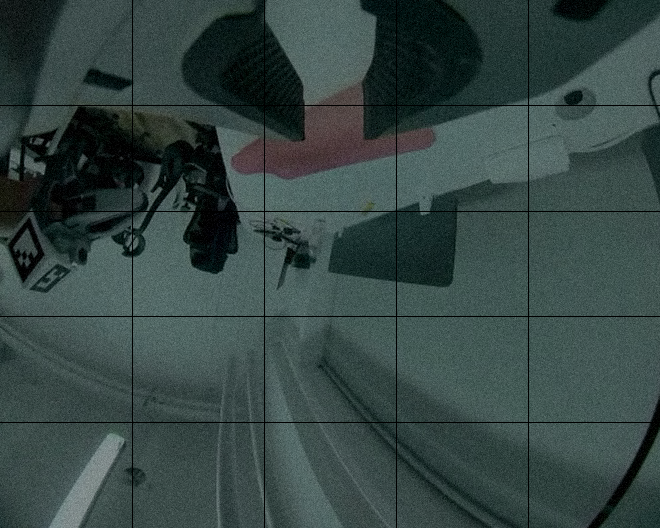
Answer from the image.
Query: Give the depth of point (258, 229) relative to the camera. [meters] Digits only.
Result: 1.617
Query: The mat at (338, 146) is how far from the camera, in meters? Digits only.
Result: 0.357
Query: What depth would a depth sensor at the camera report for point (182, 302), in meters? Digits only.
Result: 2.110
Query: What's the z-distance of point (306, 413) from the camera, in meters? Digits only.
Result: 1.254
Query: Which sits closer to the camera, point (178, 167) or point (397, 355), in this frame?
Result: point (397, 355)
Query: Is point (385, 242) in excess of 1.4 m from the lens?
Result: No.
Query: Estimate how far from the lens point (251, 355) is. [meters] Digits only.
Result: 2.016
